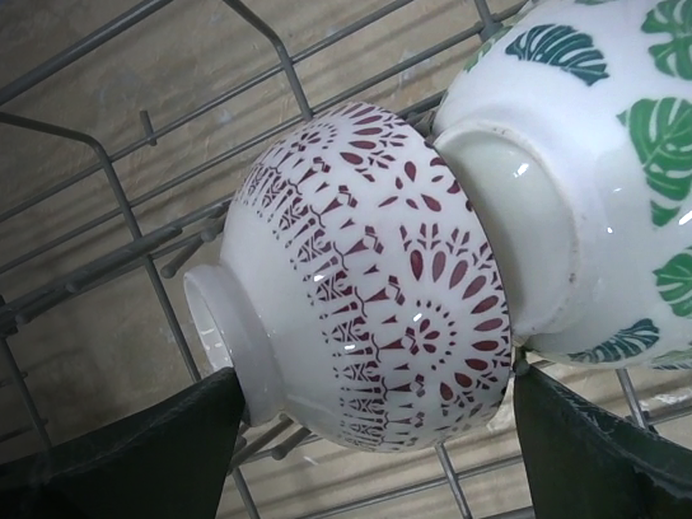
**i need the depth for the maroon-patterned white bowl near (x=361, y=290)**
4.3 inches

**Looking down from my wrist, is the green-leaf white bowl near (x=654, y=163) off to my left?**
no

